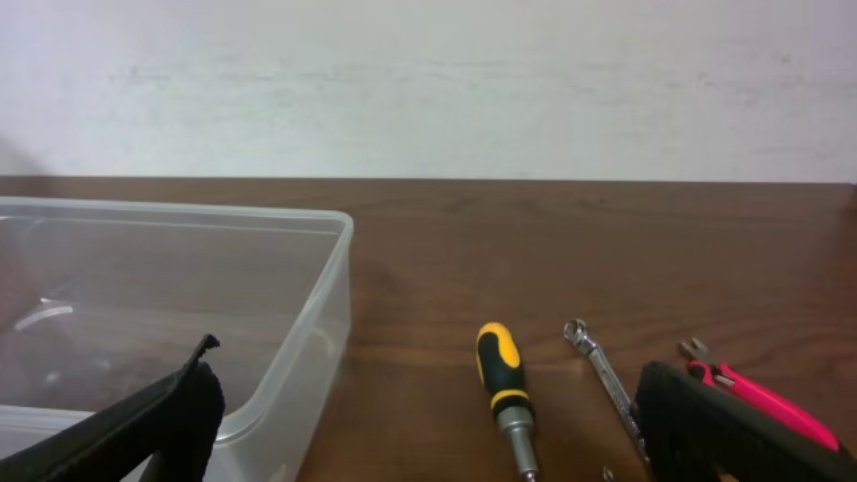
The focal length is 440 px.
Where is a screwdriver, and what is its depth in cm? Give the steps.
Pixel: (498, 356)
Edges: (492, 408), (528, 396)
Apparent size = sqrt((528 - 492)^2 + (408 - 396)^2) = 38 px
Real size: about 2.3 cm
Distance from the camera = focal length * real size / apparent size = 440 * 2.3 / 38 = 26.6 cm
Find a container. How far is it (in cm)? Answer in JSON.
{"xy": [131, 276], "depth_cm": 32.2}
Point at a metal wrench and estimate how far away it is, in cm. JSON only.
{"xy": [576, 334], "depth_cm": 33.8}
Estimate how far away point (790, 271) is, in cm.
41.9
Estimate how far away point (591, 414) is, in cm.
28.4
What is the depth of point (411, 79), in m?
0.55
